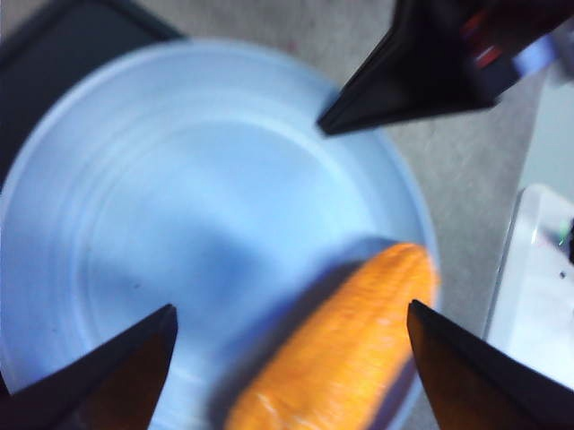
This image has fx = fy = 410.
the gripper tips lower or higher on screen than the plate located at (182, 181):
Lower.
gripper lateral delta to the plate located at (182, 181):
Left 6.1 centimeters.
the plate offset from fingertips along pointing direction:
10.7 centimeters.
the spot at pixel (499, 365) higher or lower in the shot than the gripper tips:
Lower.
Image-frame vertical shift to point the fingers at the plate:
Up.
